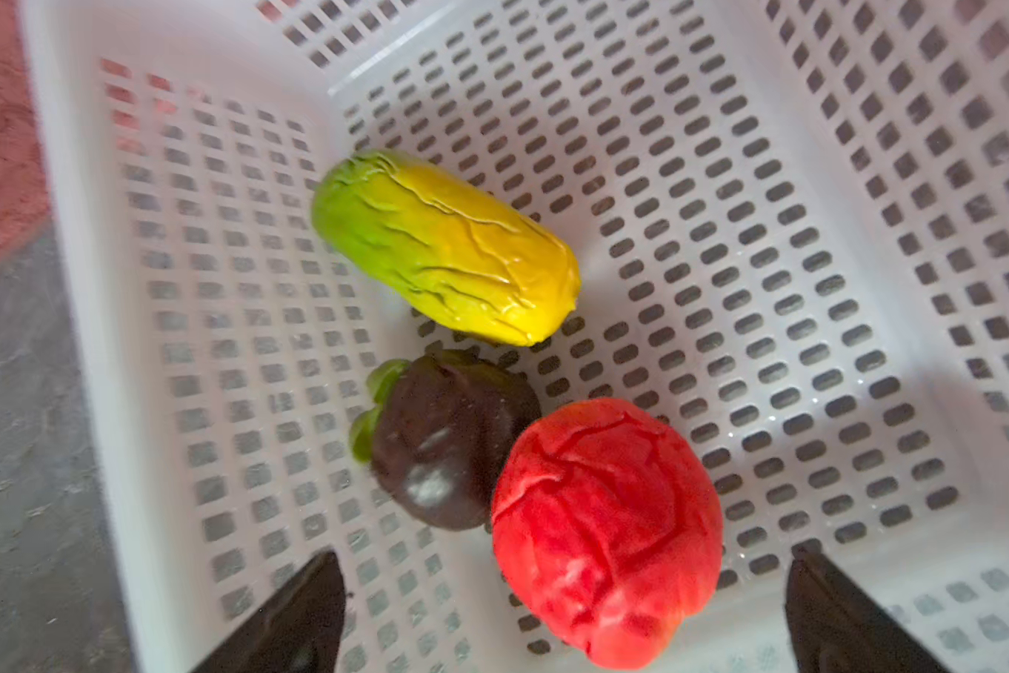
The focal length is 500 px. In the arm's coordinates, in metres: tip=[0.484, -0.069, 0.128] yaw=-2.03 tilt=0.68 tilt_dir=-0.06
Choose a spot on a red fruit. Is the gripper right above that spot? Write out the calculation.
Red fruit: pixel (608, 524)
Spot straight below the gripper: (606, 514)
Gap right in the picture: about 0.000 m
Gap up in the picture: about -0.002 m
Picture right, in the arm's axes = (cos(yaw), sin(yaw)) = (cos(-2.03), sin(-2.03)) = (-0.443, -0.896)
Picture up, in the arm's axes = (-sin(yaw), cos(yaw)) = (0.896, -0.443)
Move = gap right * picture right + gap up * picture up = 0.000 * (-0.443, -0.896) + (-0.002) * (0.896, -0.443) = (-0.002, 0.001) m
New position = tip + move = (0.484, -0.069) + (-0.002, 0.001) = (0.482, -0.068) m
Length of the move = sqrt((-0.002)^2 + 0.001^2) = 0.002 m
Lined up (within 0.02 m)? 0.002 < 0.02, so yes
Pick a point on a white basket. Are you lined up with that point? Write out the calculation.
White basket: pixel (821, 89)
Spot straight below the gripper: (606, 514)
Gap right in the picture: about 0.073 m
Gap up in the picture: about 0.131 m
Picture right, in the arm's axes = (cos(yaw), sin(yaw)) = (cos(-2.03), sin(-2.03)) = (-0.443, -0.896)
Picture up, in the arm's axes = (-sin(yaw), cos(yaw)) = (0.896, -0.443)
Move = gap right * picture right + gap up * picture up = 0.073 * (-0.443, -0.896) + 0.131 * (0.896, -0.443) = (0.085, -0.123) m
New position = tip + move = (0.484, -0.069) + (0.085, -0.123) = (0.569, -0.192) m
Length of the move = sqrt(0.085^2 + (-0.123)^2) = 0.150 m
Lined up (within 0.02 m)? 0.150 >= 0.02, so no
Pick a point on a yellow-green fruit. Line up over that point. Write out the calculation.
Yellow-green fruit: pixel (470, 262)
Spot straight below the gripper: (606, 514)
Gap right in the picture: about -0.048 m
Gap up in the picture: about 0.074 m
Picture right, in the arm's axes = (cos(yaw), sin(yaw)) = (cos(-2.03), sin(-2.03)) = (-0.443, -0.896)
Picture up, in the arm's axes = (-sin(yaw), cos(yaw)) = (0.896, -0.443)
Move = gap right * picture right + gap up * picture up = -0.048 * (-0.443, -0.896) + 0.074 * (0.896, -0.443) = (0.088, 0.010) m
New position = tip + move = (0.484, -0.069) + (0.088, 0.010) = (0.572, -0.059) m
Length of the move = sqrt(0.088^2 + 0.010^2) = 0.089 m
Lined up already (within 0.02 m)? 0.089 >= 0.02, so no
